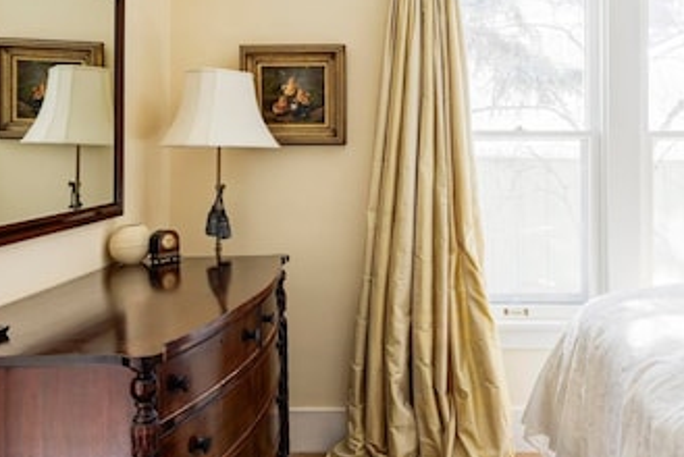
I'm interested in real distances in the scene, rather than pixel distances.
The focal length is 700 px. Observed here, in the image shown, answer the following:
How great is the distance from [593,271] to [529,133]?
27.5 inches

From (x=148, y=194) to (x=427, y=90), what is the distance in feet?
4.06

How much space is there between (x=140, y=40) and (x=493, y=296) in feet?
6.18

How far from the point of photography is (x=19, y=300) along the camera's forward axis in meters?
2.17

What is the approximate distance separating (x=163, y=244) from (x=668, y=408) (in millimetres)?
1878

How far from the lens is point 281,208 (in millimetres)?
3205

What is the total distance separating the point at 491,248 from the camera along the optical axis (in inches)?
125

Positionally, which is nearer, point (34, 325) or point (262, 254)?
point (34, 325)

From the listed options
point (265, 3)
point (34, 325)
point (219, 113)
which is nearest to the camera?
point (34, 325)

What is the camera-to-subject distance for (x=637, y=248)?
3.00 meters

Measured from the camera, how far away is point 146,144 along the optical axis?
3.03m

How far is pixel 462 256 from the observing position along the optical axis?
294cm

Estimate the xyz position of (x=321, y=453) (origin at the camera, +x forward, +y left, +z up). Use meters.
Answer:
(3.25, 0.07, -0.99)

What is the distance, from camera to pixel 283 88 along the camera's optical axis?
312 cm

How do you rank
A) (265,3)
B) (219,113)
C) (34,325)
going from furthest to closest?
(265,3)
(219,113)
(34,325)

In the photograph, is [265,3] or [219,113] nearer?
[219,113]

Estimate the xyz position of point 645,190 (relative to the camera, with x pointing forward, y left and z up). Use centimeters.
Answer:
(301, -139, 17)

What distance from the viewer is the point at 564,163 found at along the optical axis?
3102 mm

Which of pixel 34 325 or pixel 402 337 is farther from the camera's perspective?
pixel 402 337

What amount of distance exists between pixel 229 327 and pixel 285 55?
1501mm

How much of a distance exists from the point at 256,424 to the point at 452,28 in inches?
68.2

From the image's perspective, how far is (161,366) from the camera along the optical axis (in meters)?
1.63

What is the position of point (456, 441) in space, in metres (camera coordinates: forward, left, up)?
(2.93, -0.49, -0.88)
